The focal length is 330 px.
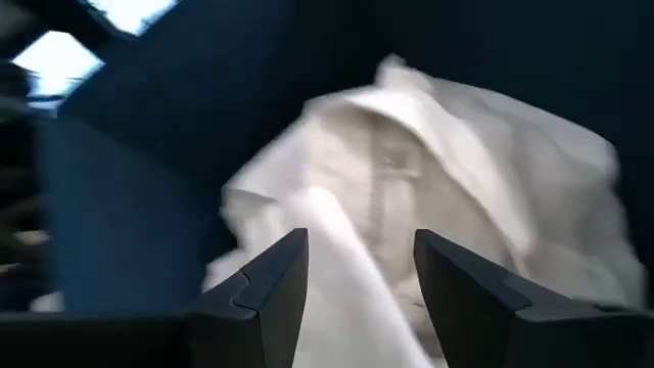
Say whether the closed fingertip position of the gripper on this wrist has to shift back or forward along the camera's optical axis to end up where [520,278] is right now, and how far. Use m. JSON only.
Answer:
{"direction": "back", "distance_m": 0.039}

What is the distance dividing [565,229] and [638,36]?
0.101 metres

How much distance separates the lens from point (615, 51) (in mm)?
158

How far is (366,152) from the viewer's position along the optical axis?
19.6 centimetres

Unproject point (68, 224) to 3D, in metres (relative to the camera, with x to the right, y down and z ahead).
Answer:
(-0.149, 0.022, 0.185)

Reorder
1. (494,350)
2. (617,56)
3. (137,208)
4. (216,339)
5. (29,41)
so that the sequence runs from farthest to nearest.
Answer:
(29,41)
(137,208)
(617,56)
(494,350)
(216,339)

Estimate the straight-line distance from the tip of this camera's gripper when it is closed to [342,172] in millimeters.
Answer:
89

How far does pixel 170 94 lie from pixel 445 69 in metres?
0.202

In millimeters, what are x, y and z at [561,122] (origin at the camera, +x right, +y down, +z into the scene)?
(140, -39, 200)

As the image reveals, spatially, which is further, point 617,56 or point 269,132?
point 269,132

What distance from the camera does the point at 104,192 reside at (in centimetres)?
21.5

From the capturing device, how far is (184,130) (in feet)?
0.856

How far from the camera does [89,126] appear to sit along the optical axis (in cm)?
22.2

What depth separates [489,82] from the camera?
223mm

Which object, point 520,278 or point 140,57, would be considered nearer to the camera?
point 520,278

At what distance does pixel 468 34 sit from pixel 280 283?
210mm

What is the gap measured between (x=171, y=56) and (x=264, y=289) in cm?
21.0

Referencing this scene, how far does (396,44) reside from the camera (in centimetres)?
26.5

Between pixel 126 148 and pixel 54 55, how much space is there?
0.630 metres

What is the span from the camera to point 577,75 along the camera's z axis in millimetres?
178

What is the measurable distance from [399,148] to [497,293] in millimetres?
136

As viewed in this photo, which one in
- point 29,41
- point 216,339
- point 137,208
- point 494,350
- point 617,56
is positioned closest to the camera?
point 216,339

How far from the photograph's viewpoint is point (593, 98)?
0.180 meters

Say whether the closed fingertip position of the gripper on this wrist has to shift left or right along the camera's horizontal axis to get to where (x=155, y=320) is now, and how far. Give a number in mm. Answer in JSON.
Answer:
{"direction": "left", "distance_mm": 29}

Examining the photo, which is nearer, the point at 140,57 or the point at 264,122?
the point at 140,57

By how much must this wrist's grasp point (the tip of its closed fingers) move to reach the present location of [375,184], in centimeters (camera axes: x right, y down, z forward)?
(1.5, -1.9, 8.6)

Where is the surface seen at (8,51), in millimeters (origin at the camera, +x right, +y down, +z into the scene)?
(-610, -252, 619)
